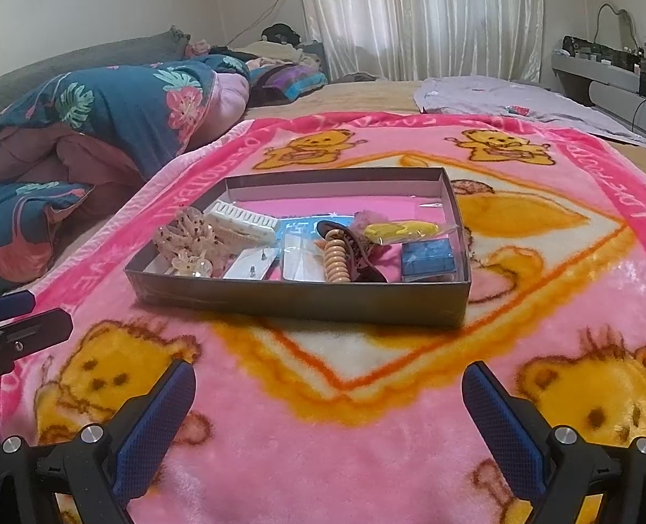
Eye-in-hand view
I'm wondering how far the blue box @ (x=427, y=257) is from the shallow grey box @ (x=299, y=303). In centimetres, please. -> 10.4
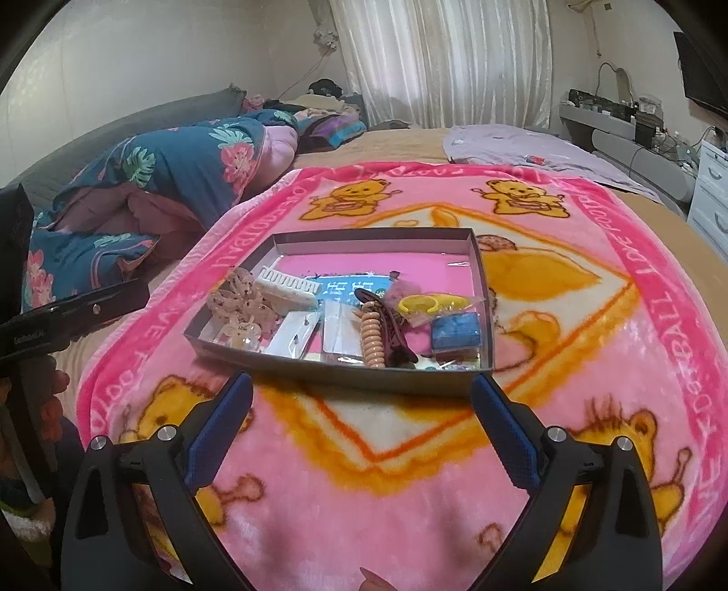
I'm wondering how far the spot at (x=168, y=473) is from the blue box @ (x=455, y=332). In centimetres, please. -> 21.9
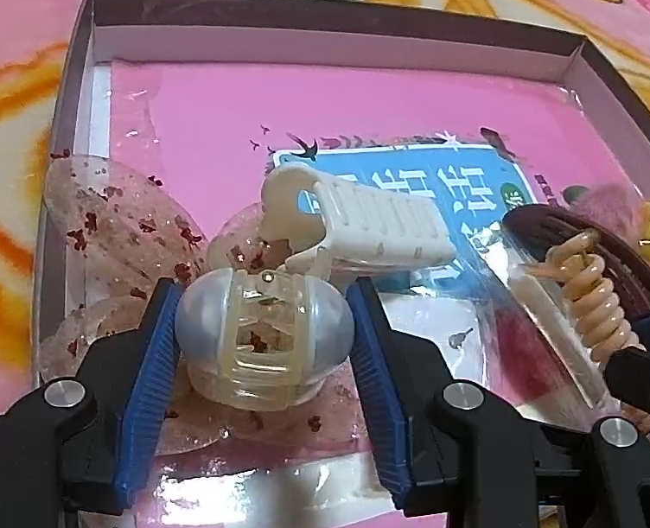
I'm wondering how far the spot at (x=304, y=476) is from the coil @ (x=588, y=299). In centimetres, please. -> 10.5
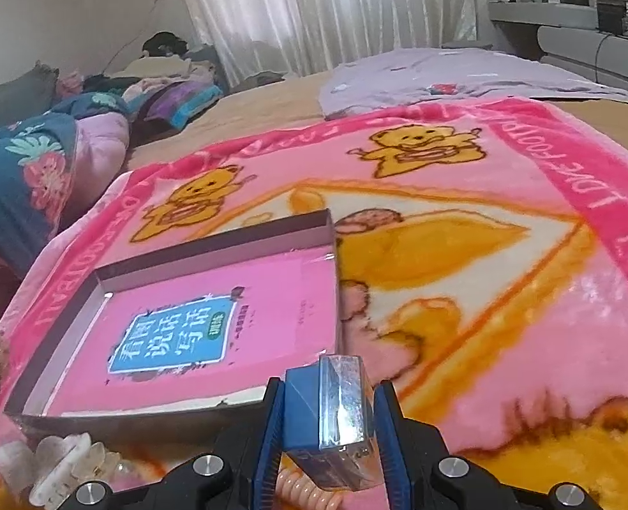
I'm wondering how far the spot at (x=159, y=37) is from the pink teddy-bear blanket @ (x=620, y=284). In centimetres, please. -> 297.8
